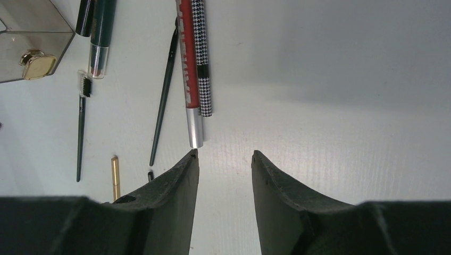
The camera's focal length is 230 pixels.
<question>If this image were mirrored left-to-right, would the houndstooth pencil near (x=201, y=21) then be to the left or right of the black brush near (x=85, y=82)?</question>
<answer>Left</answer>
<question>If x-coordinates increased from the right edge toward the left edge, would the red tube near (x=185, y=44) have a lower x-coordinate than the black brush near (x=85, y=82)?</question>
<answer>Yes</answer>
